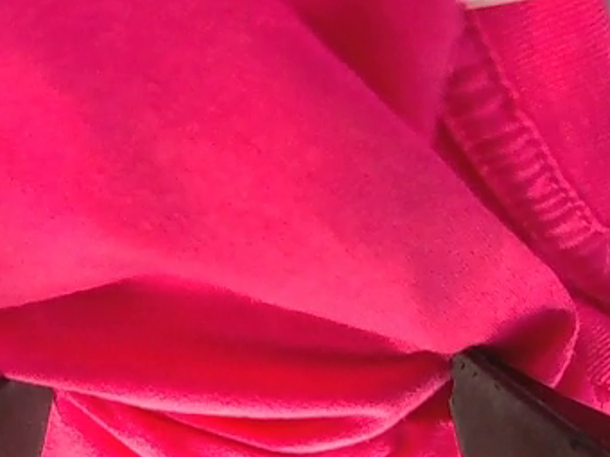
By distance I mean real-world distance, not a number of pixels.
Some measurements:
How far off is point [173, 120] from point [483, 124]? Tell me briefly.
The distance separating point [483, 124] and point [173, 120] is roughly 4.4 centimetres.
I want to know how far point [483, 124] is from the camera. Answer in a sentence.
The estimated depth of point [483, 124] from the camera is 10.4 centimetres.
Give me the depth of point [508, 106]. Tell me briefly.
The camera sees point [508, 106] at a depth of 10.3 centimetres.
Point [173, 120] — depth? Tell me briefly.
The camera sees point [173, 120] at a depth of 9.7 centimetres.
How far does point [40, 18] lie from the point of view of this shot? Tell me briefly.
Along the camera's viewing axis, point [40, 18] is 8.8 centimetres out.
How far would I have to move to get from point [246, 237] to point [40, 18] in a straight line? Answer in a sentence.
A straight line from point [246, 237] to point [40, 18] would be 4.1 centimetres long.
